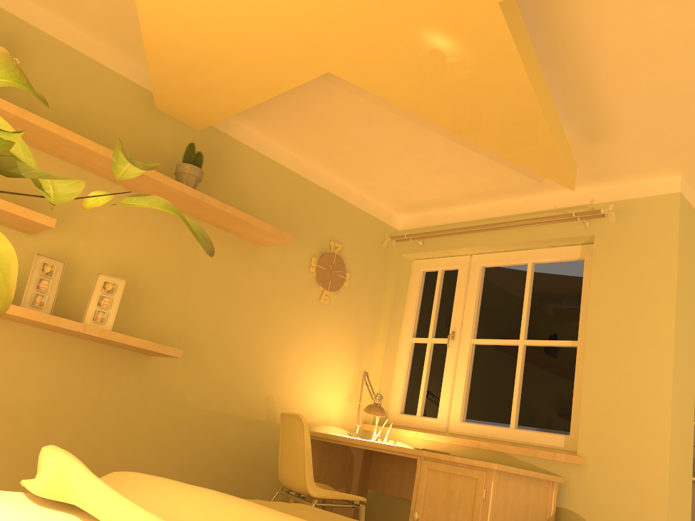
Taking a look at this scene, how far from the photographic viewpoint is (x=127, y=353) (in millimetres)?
3241

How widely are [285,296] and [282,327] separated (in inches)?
7.8

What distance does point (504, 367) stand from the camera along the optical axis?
13.1 feet

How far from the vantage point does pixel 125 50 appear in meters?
3.28

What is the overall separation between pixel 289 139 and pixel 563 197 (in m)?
1.73

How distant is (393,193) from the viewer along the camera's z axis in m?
4.42

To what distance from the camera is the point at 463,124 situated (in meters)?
2.88

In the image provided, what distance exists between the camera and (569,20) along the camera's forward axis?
246cm

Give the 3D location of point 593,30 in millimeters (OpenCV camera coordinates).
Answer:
(972, -908, 2493)

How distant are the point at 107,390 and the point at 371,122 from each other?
198 cm

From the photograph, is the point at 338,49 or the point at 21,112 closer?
the point at 338,49

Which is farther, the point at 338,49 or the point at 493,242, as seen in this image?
the point at 493,242

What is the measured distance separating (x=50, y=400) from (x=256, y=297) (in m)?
1.28

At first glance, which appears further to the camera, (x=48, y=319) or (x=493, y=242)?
(x=493, y=242)

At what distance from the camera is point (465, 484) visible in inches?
117

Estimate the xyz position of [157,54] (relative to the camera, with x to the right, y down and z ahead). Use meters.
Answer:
(-0.84, -0.91, 2.79)

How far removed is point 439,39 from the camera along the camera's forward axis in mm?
2330

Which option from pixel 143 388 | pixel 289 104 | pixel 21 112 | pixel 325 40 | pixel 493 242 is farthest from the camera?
pixel 493 242

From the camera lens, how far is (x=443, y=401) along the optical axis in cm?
419

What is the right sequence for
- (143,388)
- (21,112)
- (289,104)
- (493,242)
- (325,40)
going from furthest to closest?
1. (493,242)
2. (289,104)
3. (143,388)
4. (21,112)
5. (325,40)

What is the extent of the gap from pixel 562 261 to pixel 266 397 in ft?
6.61

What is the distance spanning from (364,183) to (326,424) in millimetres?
1643

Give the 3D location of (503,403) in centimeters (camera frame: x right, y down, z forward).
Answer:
(97, 89, 391)
